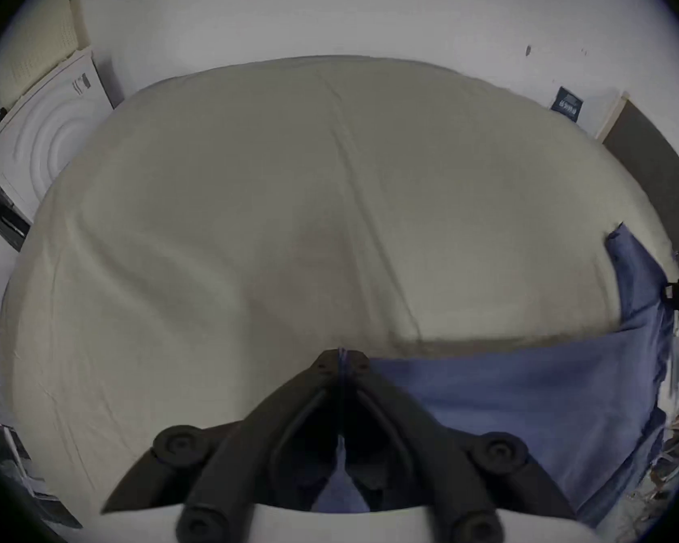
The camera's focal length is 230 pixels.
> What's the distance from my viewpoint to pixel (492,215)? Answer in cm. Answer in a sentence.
The camera sees pixel (492,215) at a depth of 19.5 cm.
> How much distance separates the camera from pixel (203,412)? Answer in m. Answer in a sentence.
The distance from the camera to pixel (203,412) is 0.121 m.
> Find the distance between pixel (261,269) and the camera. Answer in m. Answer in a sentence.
Pixel (261,269) lies at roughly 0.164 m from the camera.
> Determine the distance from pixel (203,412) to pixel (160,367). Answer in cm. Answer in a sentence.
Pixel (160,367) lies at a distance from pixel (203,412) of about 4.9 cm.
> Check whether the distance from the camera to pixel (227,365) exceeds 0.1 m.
Yes.
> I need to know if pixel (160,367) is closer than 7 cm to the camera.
No.
